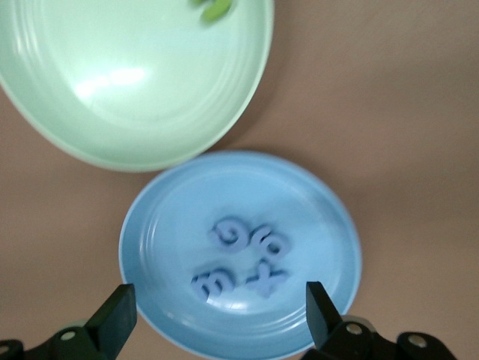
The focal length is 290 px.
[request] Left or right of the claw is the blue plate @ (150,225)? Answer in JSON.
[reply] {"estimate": "left"}
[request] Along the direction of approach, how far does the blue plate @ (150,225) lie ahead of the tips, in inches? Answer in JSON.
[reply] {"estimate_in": 3.5}
